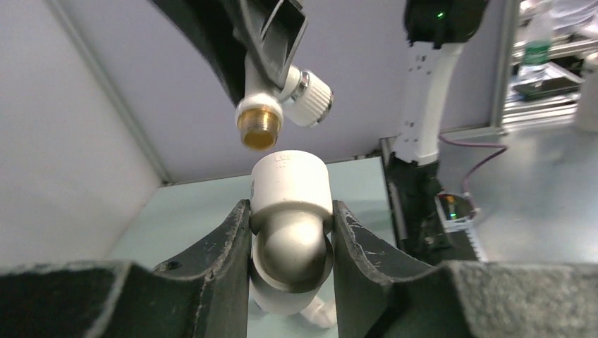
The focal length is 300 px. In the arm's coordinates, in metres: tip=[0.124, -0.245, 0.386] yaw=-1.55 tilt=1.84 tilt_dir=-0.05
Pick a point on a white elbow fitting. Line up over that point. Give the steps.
White elbow fitting: at (291, 197)
Where the gripper would land: (296, 205)
Error right in the image ≈ 0.004 m
Error up in the image ≈ -0.020 m (measured in the arm's xy plane; from this camera angle, the point appears above the landing spot)
Image right, in the arm's axes = (cos(yaw), sin(yaw)) = (cos(-1.55), sin(-1.55)) = (0.021, -1.000)
Image up, in the arm's axes = (-sin(yaw), cos(yaw)) = (1.000, 0.021)
Move = error right × image right + error up × image up = 0.004 × (0.021, -1.000) + (-0.020) × (1.000, 0.021) = (-0.020, -0.004) m
Target = tip + move = (0.124, -0.245) + (-0.020, -0.004) = (0.104, -0.249) m
Distance to move = √((-0.020)² + (-0.004)²) = 0.02040 m
Lined up before moving (within 0.02 m)? 0.02040 ≥ 0.02, so no
